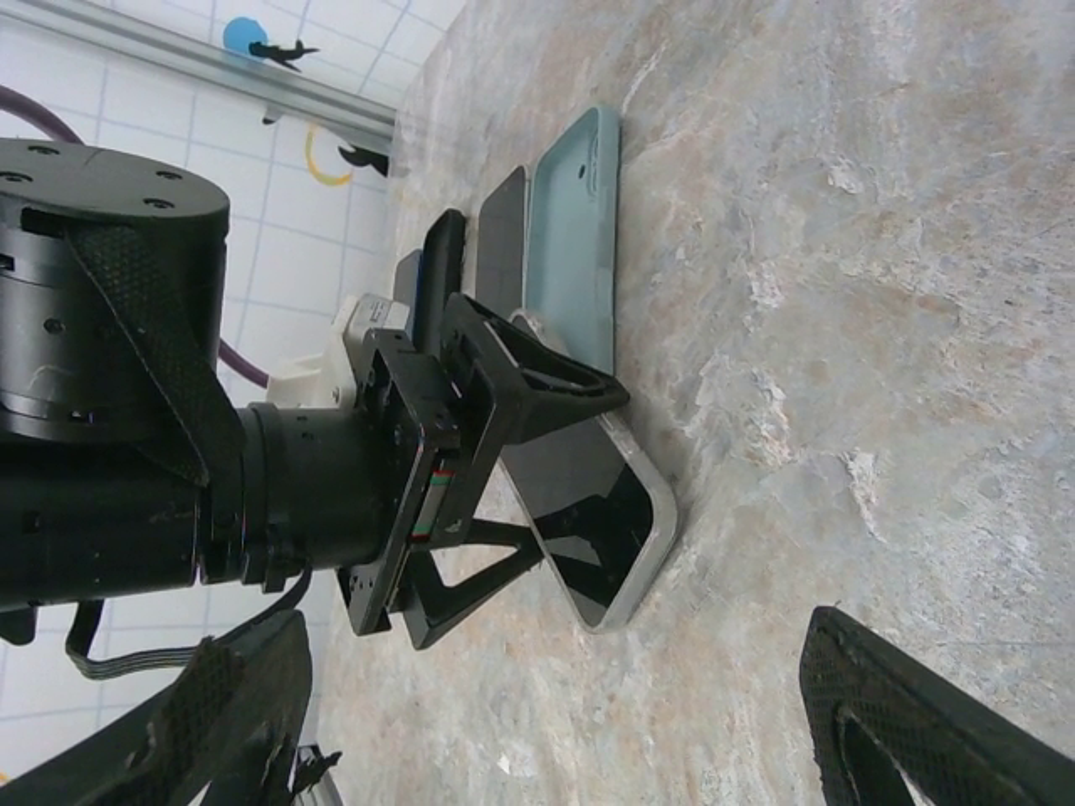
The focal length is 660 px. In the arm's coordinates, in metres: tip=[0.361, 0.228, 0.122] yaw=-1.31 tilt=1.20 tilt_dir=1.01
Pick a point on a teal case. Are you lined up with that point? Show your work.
Teal case: pixel (575, 220)
Spot straight below the gripper: (991, 628)
Offset right in the picture ≈ -0.162 m
Offset up in the picture ≈ 0.194 m
Picture right, in the arm's axes = (cos(yaw), sin(yaw)) = (cos(-1.31), sin(-1.31)) = (0.258, -0.966)
Picture up, in the arm's axes = (-sin(yaw), cos(yaw)) = (0.966, 0.258)
Move = offset right × picture right + offset up × picture up = -0.162 × (0.258, -0.966) + 0.194 × (0.966, 0.258) = (0.146, 0.207) m
New position = tip + move = (0.361, 0.228) + (0.146, 0.207) = (0.507, 0.435) m
Distance to move = √(0.146² + 0.207²) = 0.253 m
Lined up (within 0.02 m)? 0.253 ≥ 0.02, so no
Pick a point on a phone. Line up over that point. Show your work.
Phone: pixel (613, 512)
Spot straight below the gripper: (991, 628)
Offset right in the picture ≈ -0.127 m
Offset up in the picture ≈ 0.041 m
Picture right, in the arm's axes = (cos(yaw), sin(yaw)) = (cos(-1.31), sin(-1.31)) = (0.258, -0.966)
Picture up, in the arm's axes = (-sin(yaw), cos(yaw)) = (0.966, 0.258)
Move = offset right × picture right + offset up × picture up = -0.127 × (0.258, -0.966) + 0.041 × (0.966, 0.258) = (0.007, 0.133) m
New position = tip + move = (0.361, 0.228) + (0.007, 0.133) = (0.368, 0.361) m
Distance to move = √(0.007² + 0.133²) = 0.133 m
Lined up already (within 0.02 m)? 0.133 ≥ 0.02, so no
